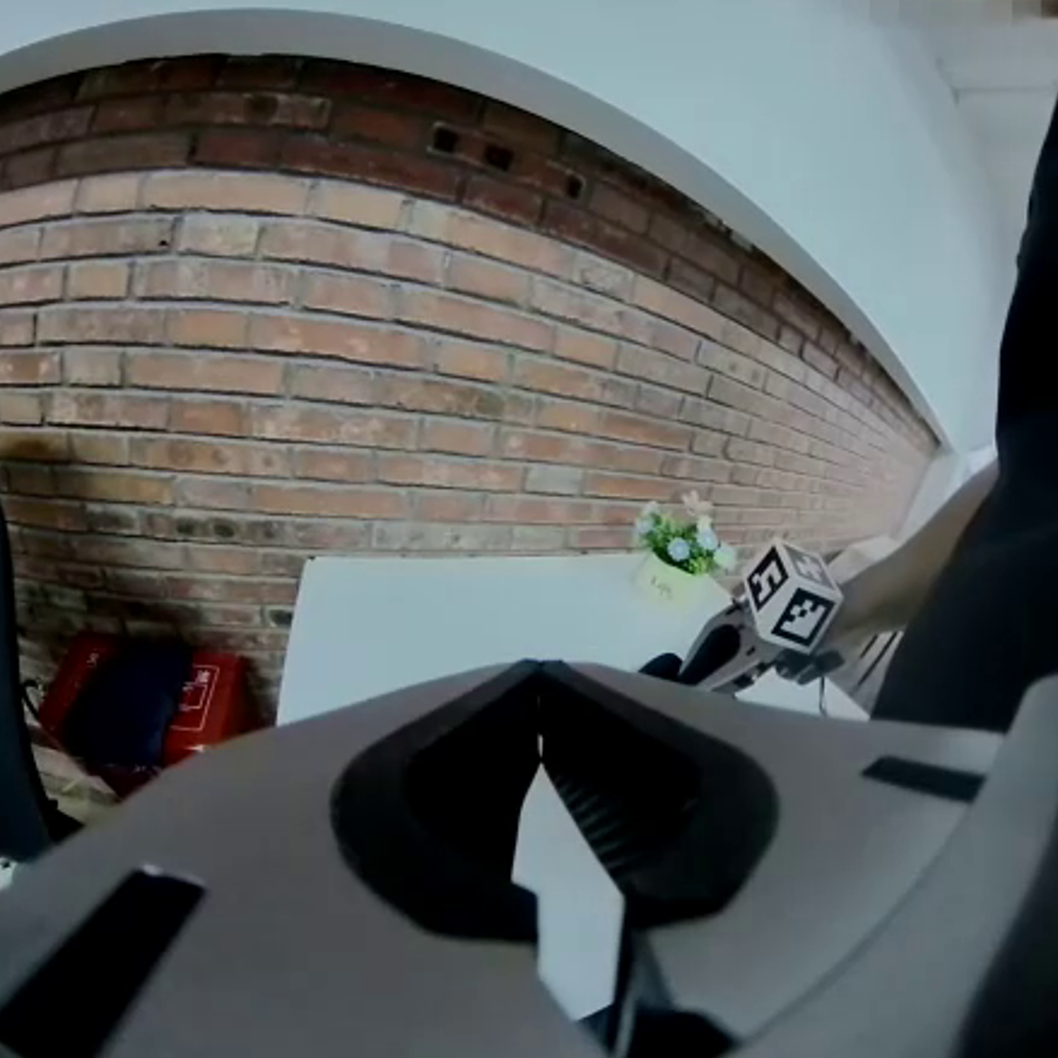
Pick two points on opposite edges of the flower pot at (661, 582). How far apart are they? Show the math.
Actual size ≈ 11.1 cm
Edges: (638, 569), (693, 594)
Apparent size = √((693 − 638)² + (594 − 569)²) = 60 px
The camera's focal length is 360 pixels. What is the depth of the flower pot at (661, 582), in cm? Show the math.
Distance = focal length × actual size / apparent size = 360 × 11.1 / 60 = 66.6 cm
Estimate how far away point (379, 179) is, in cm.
36.8
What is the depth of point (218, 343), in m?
0.377
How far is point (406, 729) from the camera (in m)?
0.067
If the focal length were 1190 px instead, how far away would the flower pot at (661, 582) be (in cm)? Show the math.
Distance = focal length × actual size / apparent size = 1190 × 11.1 / 60 = 220.2 cm
